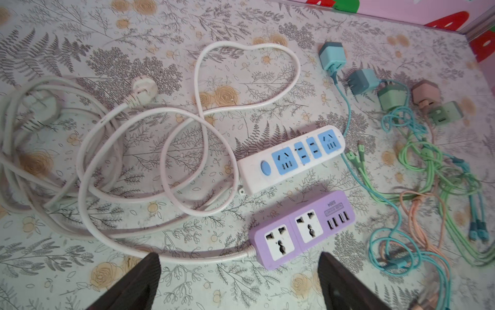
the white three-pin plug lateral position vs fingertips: 134 mm left.
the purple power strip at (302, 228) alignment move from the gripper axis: 90 mm right; 98 mm down.
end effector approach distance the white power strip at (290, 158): 180 mm.
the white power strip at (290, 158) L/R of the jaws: Right.
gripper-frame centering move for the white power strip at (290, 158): 82 mm right; 27 mm down.
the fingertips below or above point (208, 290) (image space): Above.
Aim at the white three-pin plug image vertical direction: Up.
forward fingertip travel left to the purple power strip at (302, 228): 116 mm.
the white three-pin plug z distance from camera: 243 mm.
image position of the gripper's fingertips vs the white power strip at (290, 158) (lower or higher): Lower.
